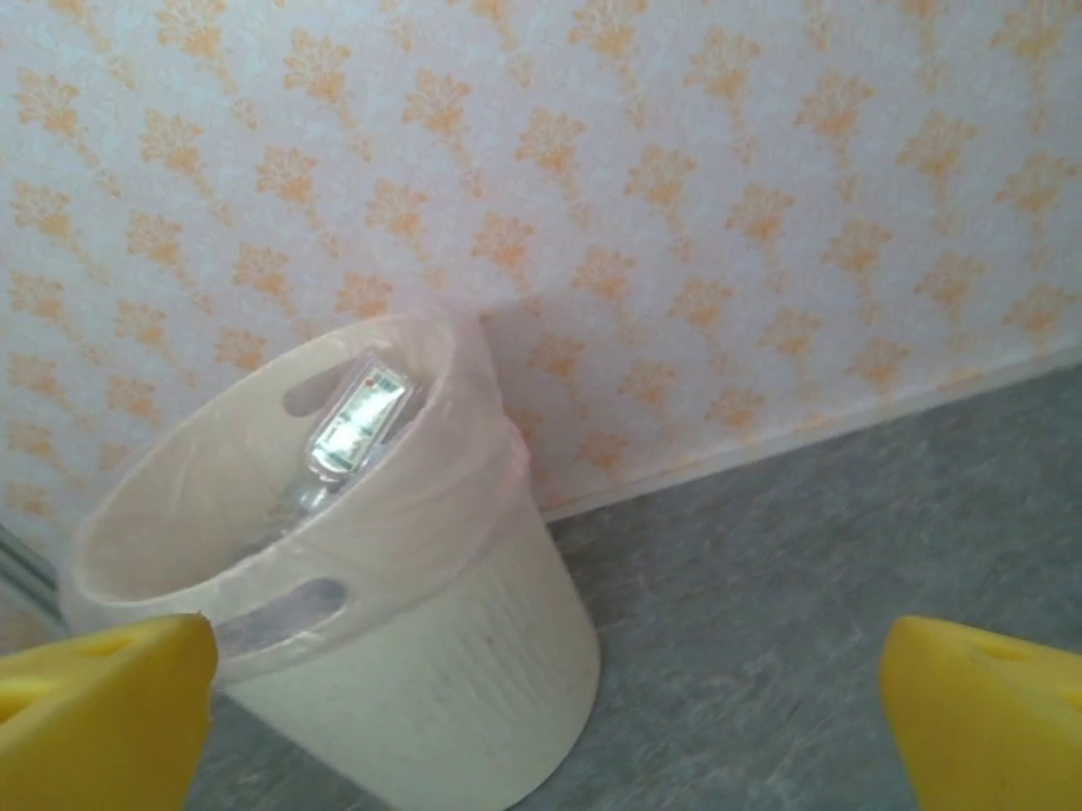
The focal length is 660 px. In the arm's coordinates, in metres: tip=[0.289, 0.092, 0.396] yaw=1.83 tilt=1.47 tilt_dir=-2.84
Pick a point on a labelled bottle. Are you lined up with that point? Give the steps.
Labelled bottle: at (355, 423)
Spot straight below the gripper: below the picture
Gap right in the picture ≈ -0.198 m
Gap up in the picture ≈ 0.323 m
Picture right, in the arm's axes = (cos(yaw), sin(yaw)) = (cos(1.83), sin(1.83)) = (-0.256, 0.967)
Picture up, in the arm's axes = (-sin(yaw), cos(yaw)) = (-0.967, -0.256)
Move = gap right × picture right + gap up × picture up = -0.198 × (-0.256, 0.967) + 0.323 × (-0.967, -0.256) = (-0.262, -0.274) m
Target = tip + move = (0.289, 0.092) + (-0.262, -0.274) = (0.027, -0.182) m
Length of the move = √((-0.262)² + (-0.274)²) = 0.379 m
Lined up (within 0.02 m)? 0.379 ≥ 0.02, so no
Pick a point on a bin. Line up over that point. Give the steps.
Bin: at (423, 676)
Spot straight below the gripper: below the picture
Gap right in the picture ≈ -0.172 m
Gap up in the picture ≈ 0.176 m
Picture right, in the arm's axes = (cos(yaw), sin(yaw)) = (cos(1.83), sin(1.83)) = (-0.256, 0.967)
Picture up, in the arm's axes = (-sin(yaw), cos(yaw)) = (-0.967, -0.256)
Move = gap right × picture right + gap up × picture up = -0.172 × (-0.256, 0.967) + 0.176 × (-0.967, -0.256) = (-0.126, -0.211) m
Target = tip + move = (0.289, 0.092) + (-0.126, -0.211) = (0.163, -0.119) m
Length of the move = √((-0.126)² + (-0.211)²) = 0.246 m
Lined up already (within 0.02 m)? 0.246 ≥ 0.02, so no
